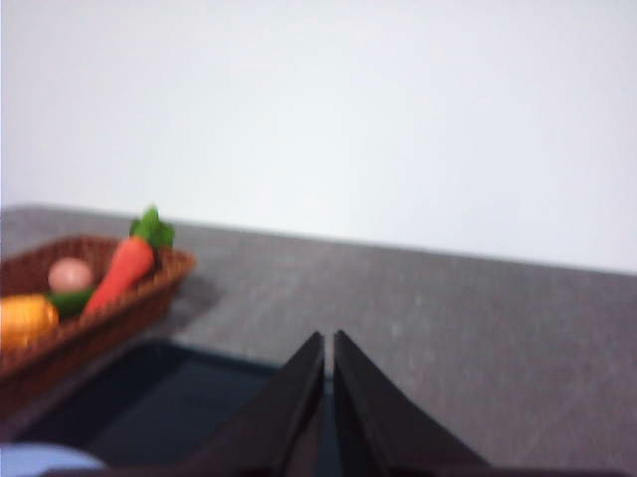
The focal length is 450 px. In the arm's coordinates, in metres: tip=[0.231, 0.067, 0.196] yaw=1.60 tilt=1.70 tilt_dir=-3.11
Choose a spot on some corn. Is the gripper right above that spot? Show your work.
Corn: pixel (24, 319)
Spot straight below the gripper: below the image
Gap right in the image ≈ -0.275 m
Gap up in the image ≈ 0.265 m
Image right, in the arm's axes = (cos(yaw), sin(yaw)) = (cos(1.60), sin(1.60)) = (-0.029, 1.000)
Image up, in the arm's axes = (-sin(yaw), cos(yaw)) = (-1.000, -0.029)
Move = gap right × image right + gap up × image up = -0.275 × (-0.029, 1.000) + 0.265 × (-1.000, -0.029) = (-0.257, -0.283) m
Target = tip + move = (0.231, 0.067) + (-0.257, -0.283) = (-0.026, -0.216) m
Length of the move = √((-0.257)² + (-0.283)²) = 0.382 m
Lined up (within 0.02 m)? 0.382 ≥ 0.02, so no
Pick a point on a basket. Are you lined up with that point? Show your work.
Basket: pixel (90, 317)
Spot straight below the gripper: below the image
Gap right in the image ≈ -0.205 m
Gap up in the image ≈ 0.247 m
Image right, in the arm's axes = (cos(yaw), sin(yaw)) = (cos(1.60), sin(1.60)) = (-0.029, 1.000)
Image up, in the arm's axes = (-sin(yaw), cos(yaw)) = (-1.000, -0.029)
Move = gap right × image right + gap up × image up = -0.205 × (-0.029, 1.000) + 0.247 × (-1.000, -0.029) = (-0.241, -0.212) m
Target = tip + move = (0.231, 0.067) + (-0.241, -0.212) = (-0.010, -0.145) m
Length of the move = √((-0.241)² + (-0.212)²) = 0.321 m
Lined up (within 0.02 m)? 0.321 ≥ 0.02, so no
